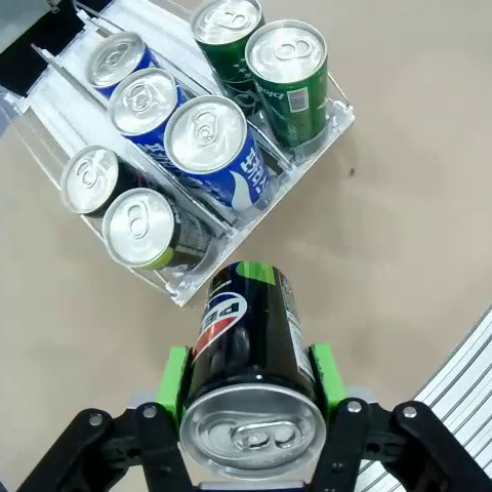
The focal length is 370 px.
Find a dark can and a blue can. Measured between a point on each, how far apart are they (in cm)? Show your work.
Dark can: pixel (97, 176), depth: about 24.4 cm
Blue can: pixel (211, 144), depth: about 21.4 cm
Offset in the image plane: about 8.6 cm
Depth offset = 24.4 - 21.4 = 3.0 cm
Total distance = sqrt(offset in the image plane^2 + depth offset^2) = sqrt(8.6^2 + 3.0^2) = 9.1 cm
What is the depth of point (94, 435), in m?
0.088
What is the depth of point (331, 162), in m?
0.341
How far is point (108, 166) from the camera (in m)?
0.243
